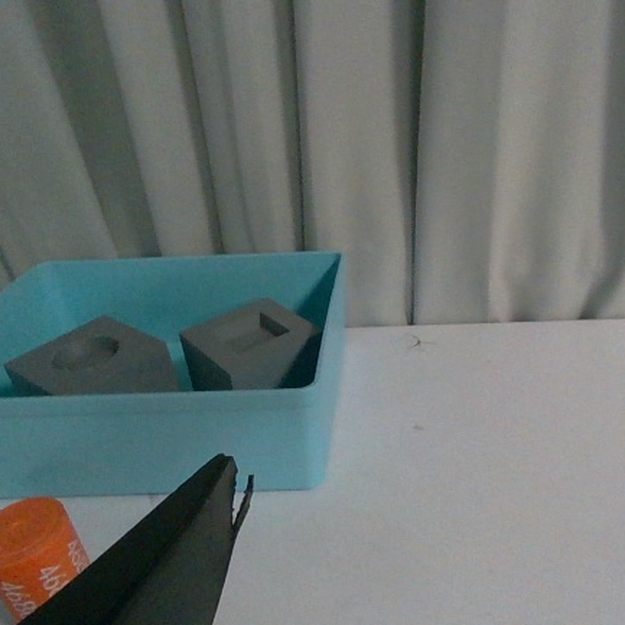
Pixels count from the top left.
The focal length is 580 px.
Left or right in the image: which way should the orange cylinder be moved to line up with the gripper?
Right

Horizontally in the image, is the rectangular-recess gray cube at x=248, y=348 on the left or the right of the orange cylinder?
Right

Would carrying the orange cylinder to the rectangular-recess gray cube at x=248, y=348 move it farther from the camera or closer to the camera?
Farther

